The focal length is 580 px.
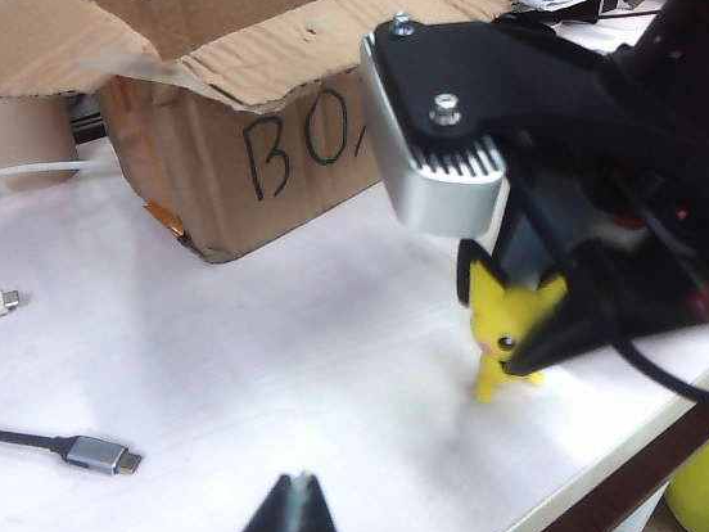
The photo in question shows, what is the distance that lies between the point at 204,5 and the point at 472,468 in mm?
293

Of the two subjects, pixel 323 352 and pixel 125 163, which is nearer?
pixel 323 352

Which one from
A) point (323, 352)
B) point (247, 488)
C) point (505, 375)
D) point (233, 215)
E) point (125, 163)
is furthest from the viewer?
point (125, 163)

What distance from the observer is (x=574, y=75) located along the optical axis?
6.28 inches

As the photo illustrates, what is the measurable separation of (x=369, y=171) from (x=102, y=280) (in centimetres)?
17.5

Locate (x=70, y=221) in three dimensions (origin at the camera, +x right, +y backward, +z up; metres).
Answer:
(-0.183, -0.377, 0.029)

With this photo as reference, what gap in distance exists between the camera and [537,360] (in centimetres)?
20.7

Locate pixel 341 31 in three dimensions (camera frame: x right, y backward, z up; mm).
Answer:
(-6, -250, 101)

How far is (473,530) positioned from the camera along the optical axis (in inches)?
8.18

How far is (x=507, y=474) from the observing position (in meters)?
0.22

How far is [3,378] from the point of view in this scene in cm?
27.6

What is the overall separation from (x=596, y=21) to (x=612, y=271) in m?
0.57

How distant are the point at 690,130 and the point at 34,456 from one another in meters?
0.26

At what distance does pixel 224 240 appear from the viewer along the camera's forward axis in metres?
0.32

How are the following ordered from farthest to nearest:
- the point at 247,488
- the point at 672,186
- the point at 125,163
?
the point at 125,163, the point at 247,488, the point at 672,186

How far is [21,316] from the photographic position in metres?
0.31

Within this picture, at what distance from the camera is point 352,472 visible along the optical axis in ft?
0.75

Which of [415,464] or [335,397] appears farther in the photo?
[335,397]

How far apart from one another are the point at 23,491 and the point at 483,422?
184mm

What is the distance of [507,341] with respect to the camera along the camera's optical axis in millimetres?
223

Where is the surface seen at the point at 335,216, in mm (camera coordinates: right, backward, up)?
(-12, -365, 31)

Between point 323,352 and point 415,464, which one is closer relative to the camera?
point 415,464

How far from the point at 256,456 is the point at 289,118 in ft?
0.58
